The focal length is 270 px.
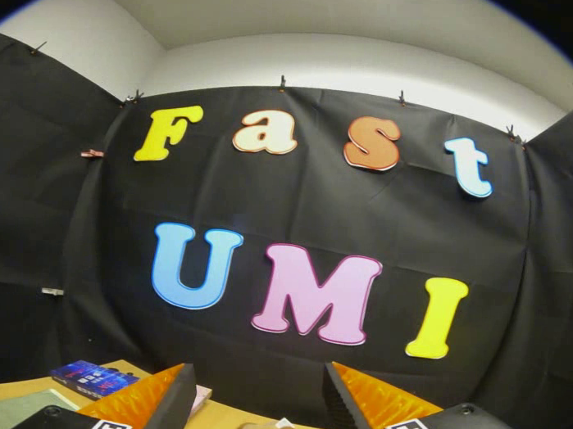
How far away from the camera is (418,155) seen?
87.6 cm

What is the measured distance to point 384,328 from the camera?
0.71 metres

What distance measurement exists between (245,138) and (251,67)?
24.63 inches

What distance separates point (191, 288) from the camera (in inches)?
32.96

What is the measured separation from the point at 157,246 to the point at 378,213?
2.581ft

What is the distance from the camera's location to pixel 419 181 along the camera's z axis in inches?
33.24

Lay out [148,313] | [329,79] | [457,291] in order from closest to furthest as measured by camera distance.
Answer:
[457,291] → [148,313] → [329,79]

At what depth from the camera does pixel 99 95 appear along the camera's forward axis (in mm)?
1113

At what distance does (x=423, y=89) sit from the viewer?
3.353ft

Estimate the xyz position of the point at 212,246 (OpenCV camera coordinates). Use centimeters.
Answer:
(-24.7, 12.1, 87.2)

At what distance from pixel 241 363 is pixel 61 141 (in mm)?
1379

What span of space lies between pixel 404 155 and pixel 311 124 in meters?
0.36

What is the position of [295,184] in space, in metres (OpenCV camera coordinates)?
(0.031, -0.116, 0.899)

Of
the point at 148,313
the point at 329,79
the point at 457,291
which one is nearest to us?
the point at 457,291

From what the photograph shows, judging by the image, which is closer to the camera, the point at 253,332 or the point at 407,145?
the point at 253,332

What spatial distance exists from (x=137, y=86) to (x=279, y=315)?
5.962 ft

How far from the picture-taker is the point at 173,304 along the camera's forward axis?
0.83 meters

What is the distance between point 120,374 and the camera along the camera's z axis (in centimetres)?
55.6

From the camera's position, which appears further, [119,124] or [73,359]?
[119,124]

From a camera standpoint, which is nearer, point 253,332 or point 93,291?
point 253,332

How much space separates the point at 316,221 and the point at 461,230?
50.4 cm

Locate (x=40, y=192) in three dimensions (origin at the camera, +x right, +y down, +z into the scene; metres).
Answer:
(-1.061, -0.176, 0.811)

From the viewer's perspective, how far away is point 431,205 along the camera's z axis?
0.81m
